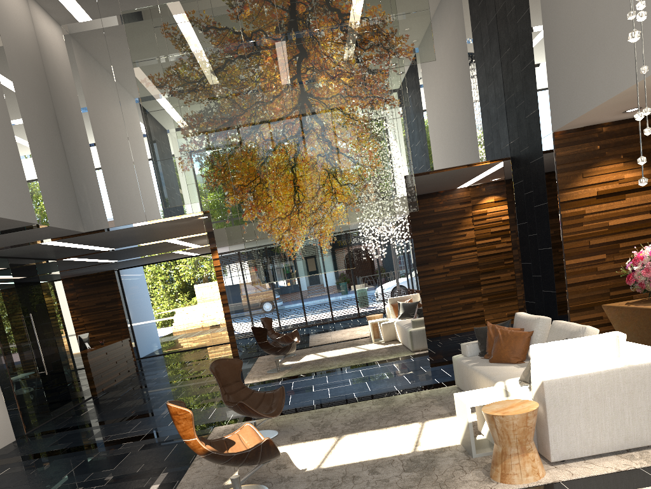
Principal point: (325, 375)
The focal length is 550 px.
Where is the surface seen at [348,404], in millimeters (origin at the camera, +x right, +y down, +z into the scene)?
(293, 355, 6911)

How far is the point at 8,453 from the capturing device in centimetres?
755

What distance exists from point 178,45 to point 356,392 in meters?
4.81

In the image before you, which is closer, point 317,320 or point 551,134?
point 551,134

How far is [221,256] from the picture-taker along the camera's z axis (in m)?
7.91

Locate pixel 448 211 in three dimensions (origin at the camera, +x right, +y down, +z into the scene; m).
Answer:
(2.40, -3.21, 10.71)

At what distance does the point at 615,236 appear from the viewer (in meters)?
6.63

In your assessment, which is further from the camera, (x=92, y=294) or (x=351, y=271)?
(x=92, y=294)

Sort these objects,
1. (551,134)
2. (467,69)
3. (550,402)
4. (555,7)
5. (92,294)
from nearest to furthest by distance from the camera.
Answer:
(550,402) < (555,7) < (551,134) < (467,69) < (92,294)

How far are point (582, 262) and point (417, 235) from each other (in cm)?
451

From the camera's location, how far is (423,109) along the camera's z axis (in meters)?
7.61

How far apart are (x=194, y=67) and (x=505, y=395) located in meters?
5.37

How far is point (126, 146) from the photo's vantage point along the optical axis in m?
7.61

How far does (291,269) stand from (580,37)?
393cm

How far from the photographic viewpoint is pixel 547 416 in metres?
3.97

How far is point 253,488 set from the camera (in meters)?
4.64

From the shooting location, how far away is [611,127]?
252 inches

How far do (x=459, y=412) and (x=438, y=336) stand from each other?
6672 mm

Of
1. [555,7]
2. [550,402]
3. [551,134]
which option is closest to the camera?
[550,402]

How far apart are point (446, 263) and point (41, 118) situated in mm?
7254

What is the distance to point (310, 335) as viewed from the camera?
8154 mm

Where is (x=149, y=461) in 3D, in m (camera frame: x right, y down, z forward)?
(-1.92, 0.93, 5.99)

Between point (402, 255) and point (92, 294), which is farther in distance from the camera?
point (92, 294)
